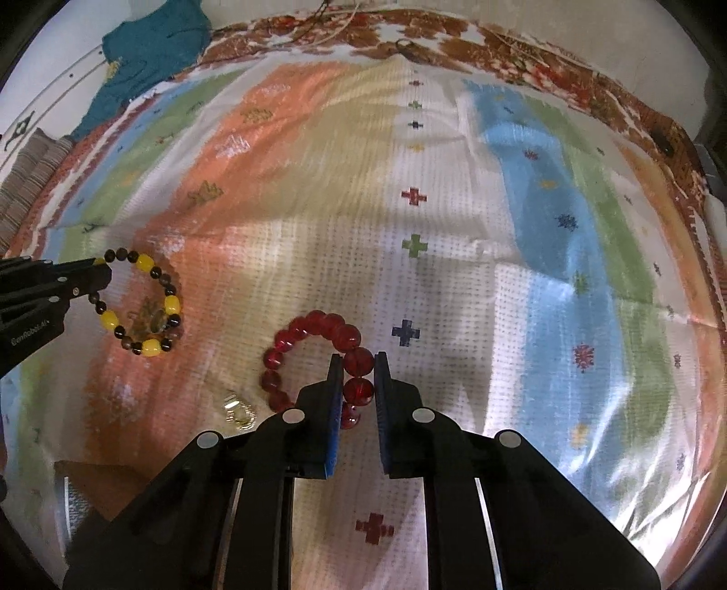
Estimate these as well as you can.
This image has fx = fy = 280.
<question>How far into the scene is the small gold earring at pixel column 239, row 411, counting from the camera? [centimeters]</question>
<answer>14.4</answer>
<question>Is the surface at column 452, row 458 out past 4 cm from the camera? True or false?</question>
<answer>true</answer>
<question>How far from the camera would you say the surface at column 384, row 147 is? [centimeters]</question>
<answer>23.1</answer>
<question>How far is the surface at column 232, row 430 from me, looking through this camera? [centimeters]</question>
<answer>13.9</answer>
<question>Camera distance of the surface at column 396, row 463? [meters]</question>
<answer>0.066</answer>
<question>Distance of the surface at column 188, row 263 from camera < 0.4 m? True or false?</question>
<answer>true</answer>
